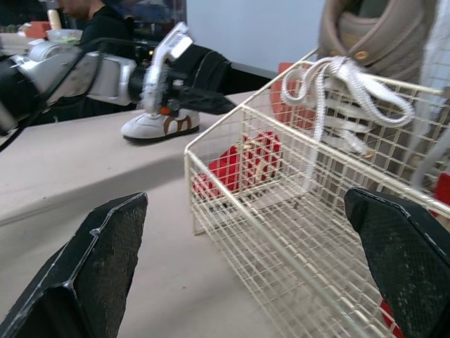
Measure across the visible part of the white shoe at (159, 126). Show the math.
True size ≈ 14.6 cm
Opposite edges: (121, 130), (199, 122)
Size in the image = √((199 − 121)² + (130 − 122)²) = 78 px
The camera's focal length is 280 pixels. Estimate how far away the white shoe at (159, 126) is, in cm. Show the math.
Depth = focal length × true size ÷ size in the image = 280 × 14.6 ÷ 78 = 52.4 cm
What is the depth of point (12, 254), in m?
0.28
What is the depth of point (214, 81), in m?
1.04
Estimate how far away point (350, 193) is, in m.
0.09
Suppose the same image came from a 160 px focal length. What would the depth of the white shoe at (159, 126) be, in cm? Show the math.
Depth = focal length × true size ÷ size in the image = 160 × 14.6 ÷ 78 = 29.9 cm
